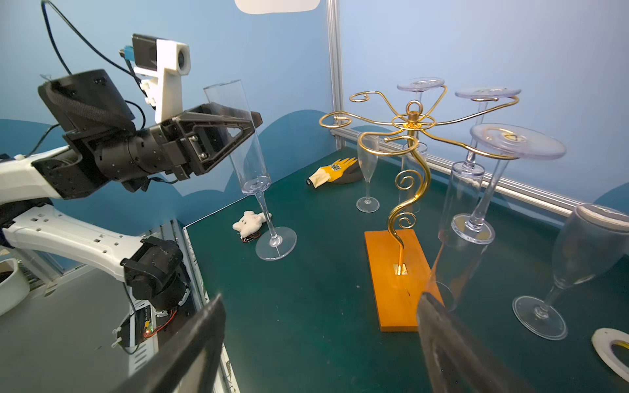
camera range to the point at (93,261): 16.4 inches.
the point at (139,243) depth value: 17.3 inches.
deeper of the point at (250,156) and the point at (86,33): The point at (86,33).
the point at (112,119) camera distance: 10.4 inches.
